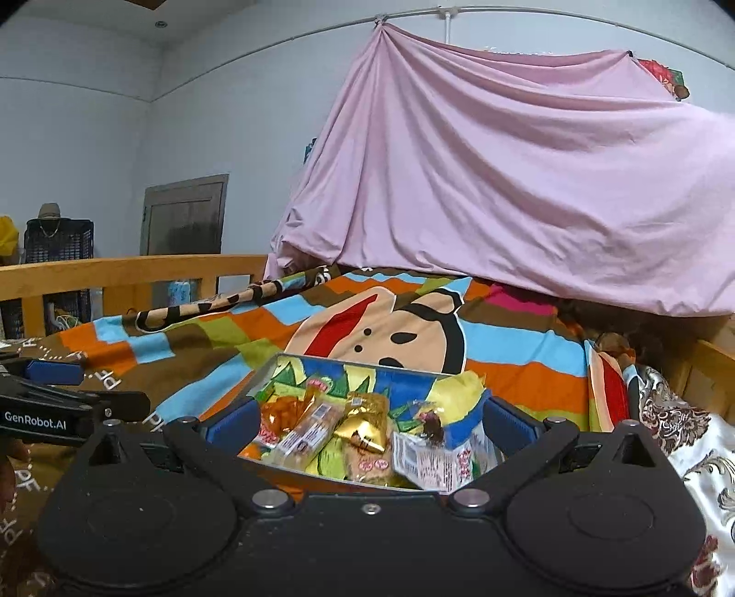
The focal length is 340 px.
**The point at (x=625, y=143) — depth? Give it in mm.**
502 mm

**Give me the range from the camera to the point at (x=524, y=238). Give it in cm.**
67.2 cm

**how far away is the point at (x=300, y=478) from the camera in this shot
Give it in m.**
0.328 m

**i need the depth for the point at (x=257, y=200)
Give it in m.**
1.385 m

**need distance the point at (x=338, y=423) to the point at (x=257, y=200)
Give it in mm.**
1241 mm

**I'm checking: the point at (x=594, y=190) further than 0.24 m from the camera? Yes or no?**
yes

